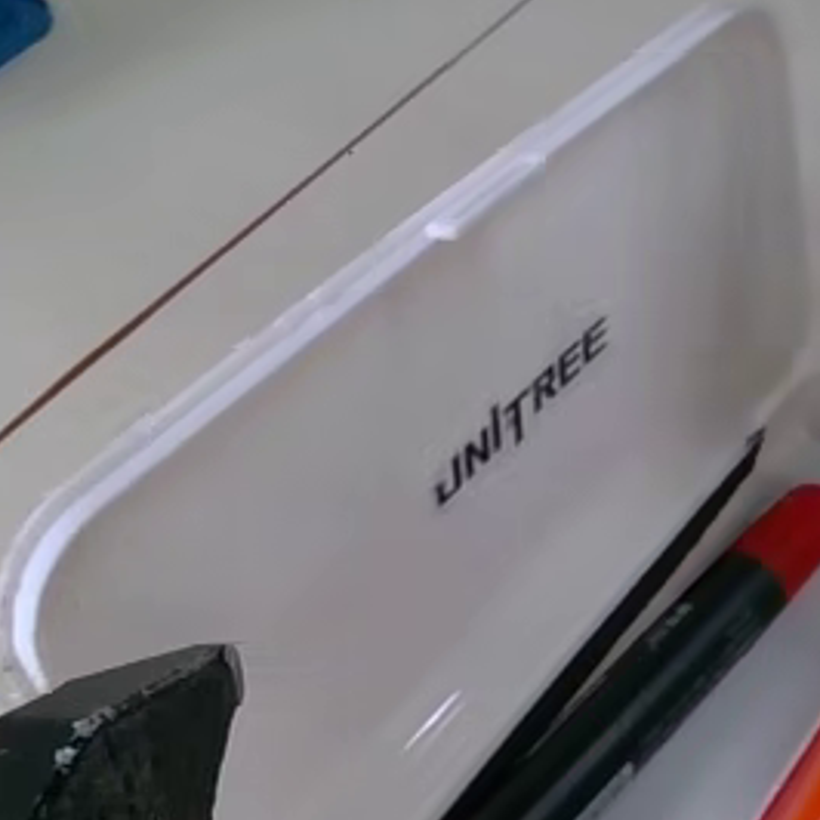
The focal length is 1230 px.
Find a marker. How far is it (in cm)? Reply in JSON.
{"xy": [679, 658], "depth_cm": 24.3}
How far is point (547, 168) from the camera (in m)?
0.206
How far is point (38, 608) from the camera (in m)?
0.148
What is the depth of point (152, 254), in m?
0.340
